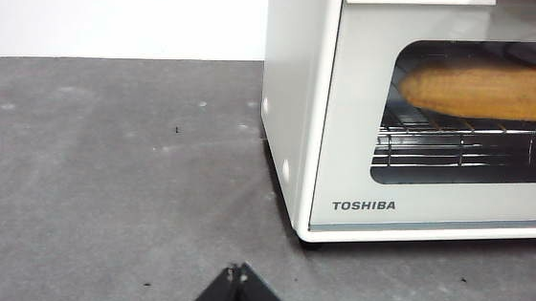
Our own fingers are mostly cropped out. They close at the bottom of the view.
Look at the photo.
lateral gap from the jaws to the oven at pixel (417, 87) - right 0.099 m
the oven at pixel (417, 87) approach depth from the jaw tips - 0.142 m
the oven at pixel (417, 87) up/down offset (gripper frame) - up 0.040 m
